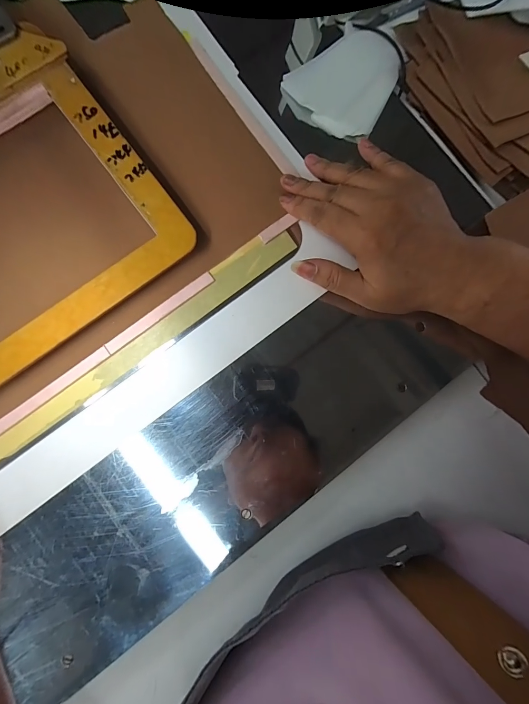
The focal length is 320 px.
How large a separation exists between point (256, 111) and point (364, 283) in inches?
7.19

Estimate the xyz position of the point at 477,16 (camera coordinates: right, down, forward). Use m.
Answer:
(0.193, -0.304, 0.293)

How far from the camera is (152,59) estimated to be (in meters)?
0.281

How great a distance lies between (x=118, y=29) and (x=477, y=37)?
12.55 inches

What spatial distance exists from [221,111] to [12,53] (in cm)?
15.6

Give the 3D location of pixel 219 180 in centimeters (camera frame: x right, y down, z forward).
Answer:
(-3.9, -14.8, 27.8)

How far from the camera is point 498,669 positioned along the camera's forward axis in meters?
0.139

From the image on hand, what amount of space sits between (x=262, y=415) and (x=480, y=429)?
306 mm

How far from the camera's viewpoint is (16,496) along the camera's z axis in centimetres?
24.0

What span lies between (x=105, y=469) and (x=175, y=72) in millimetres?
338

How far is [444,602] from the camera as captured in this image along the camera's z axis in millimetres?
170

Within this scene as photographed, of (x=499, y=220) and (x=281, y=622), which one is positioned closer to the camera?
(x=281, y=622)

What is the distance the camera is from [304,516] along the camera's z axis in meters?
0.273

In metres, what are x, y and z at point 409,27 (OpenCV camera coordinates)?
(0.131, -0.294, 0.293)

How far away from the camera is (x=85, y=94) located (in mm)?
250

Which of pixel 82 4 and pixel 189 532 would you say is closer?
pixel 189 532

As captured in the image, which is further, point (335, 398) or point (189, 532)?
point (335, 398)

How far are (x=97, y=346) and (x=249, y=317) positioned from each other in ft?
0.398

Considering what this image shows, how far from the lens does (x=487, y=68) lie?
11.29 inches

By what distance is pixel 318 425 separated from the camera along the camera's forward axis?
21.31 inches

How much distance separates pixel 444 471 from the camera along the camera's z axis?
288 millimetres

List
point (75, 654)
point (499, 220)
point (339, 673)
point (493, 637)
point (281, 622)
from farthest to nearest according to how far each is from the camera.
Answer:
point (499, 220) > point (75, 654) > point (281, 622) > point (339, 673) > point (493, 637)

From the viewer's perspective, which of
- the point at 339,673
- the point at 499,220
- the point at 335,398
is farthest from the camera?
the point at 335,398
